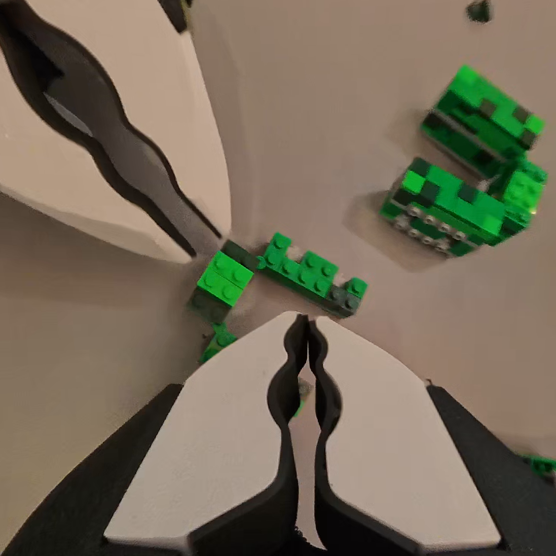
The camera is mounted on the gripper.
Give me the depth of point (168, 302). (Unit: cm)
about 18.3 centimetres

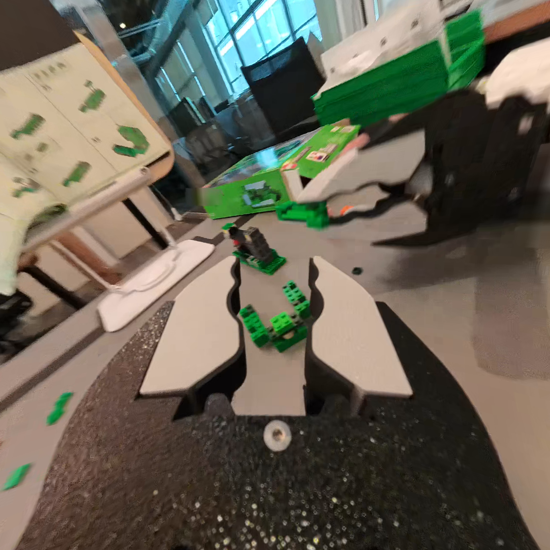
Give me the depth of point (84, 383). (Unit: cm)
about 29.6 centimetres

